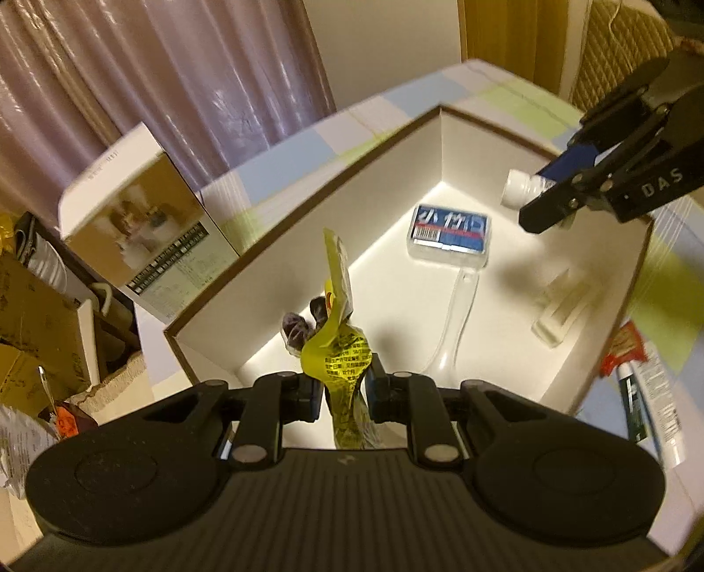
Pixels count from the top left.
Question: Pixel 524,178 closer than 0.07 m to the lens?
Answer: No.

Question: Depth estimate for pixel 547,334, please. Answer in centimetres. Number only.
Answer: 25.6

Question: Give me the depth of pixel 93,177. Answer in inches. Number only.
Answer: 10.0

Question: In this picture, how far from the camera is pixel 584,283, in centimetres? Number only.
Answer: 25.9

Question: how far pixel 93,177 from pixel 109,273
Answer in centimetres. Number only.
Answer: 10.2

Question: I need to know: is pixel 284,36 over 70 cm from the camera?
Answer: Yes.

